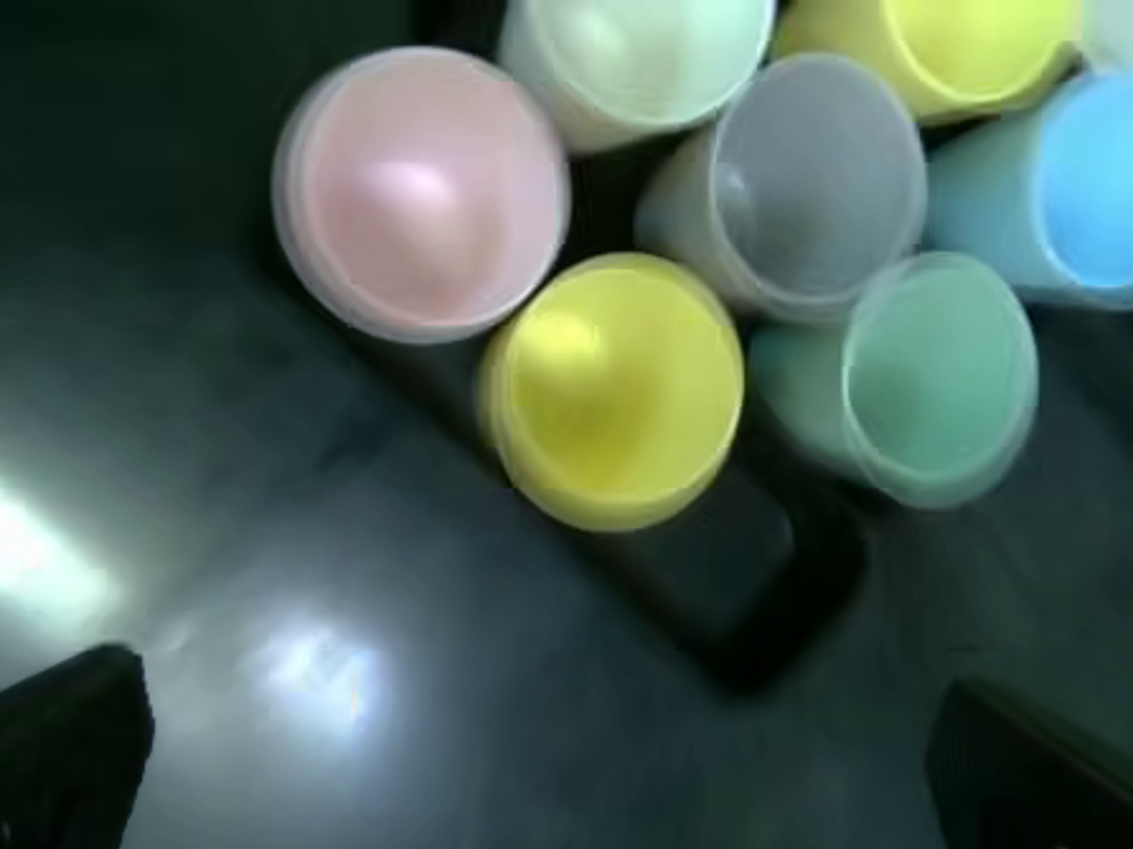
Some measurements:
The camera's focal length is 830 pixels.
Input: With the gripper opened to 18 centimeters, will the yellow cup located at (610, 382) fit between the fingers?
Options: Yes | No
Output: Yes
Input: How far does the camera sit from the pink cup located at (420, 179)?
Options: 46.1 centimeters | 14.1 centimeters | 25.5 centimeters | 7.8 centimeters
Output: 25.5 centimeters
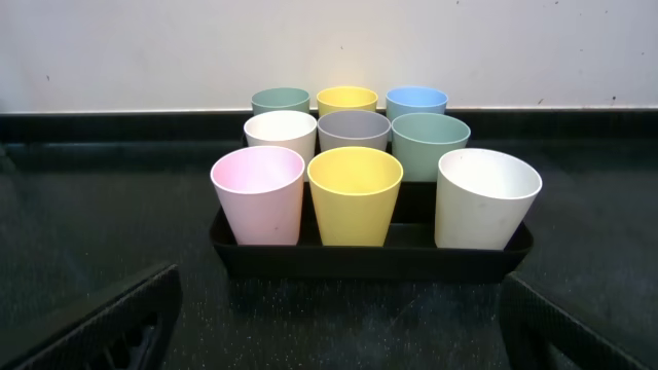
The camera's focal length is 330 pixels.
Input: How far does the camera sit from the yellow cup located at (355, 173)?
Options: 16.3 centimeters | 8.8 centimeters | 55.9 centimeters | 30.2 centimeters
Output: 30.2 centimeters
